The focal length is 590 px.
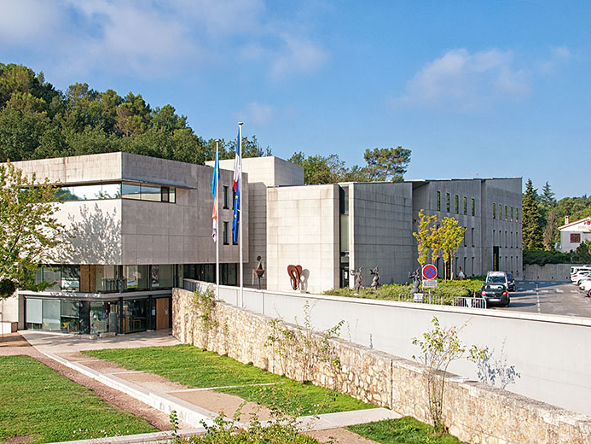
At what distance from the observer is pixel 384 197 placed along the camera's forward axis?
41099 millimetres

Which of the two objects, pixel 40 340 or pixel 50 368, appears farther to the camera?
pixel 40 340

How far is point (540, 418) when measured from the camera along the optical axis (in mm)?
8533

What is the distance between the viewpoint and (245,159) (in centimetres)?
4426

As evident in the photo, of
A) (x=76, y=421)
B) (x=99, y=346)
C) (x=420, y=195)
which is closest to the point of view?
(x=76, y=421)

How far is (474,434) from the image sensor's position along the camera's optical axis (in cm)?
971

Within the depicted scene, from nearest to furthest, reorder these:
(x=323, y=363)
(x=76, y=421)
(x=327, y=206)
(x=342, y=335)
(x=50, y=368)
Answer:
(x=76, y=421) → (x=323, y=363) → (x=342, y=335) → (x=50, y=368) → (x=327, y=206)

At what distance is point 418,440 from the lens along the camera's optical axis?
32.9ft

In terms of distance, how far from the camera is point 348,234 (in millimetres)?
37812

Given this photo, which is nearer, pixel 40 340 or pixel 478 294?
pixel 40 340

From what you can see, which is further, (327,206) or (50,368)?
(327,206)

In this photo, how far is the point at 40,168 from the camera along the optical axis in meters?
33.1

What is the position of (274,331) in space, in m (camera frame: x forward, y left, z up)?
(17.66, 0.64, -3.30)

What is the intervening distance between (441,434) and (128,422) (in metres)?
6.61

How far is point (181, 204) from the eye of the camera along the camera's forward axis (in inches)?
1362

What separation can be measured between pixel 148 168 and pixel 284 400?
876 inches

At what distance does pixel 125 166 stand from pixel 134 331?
9297 mm

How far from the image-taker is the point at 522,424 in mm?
8826

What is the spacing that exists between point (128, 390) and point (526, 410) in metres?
11.6

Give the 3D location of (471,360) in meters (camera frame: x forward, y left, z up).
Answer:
(13.14, -3.91, -3.09)

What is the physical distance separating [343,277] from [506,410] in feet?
94.1

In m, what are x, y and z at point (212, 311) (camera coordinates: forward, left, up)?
(24.86, 3.52, -3.79)

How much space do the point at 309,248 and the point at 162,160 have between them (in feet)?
36.3
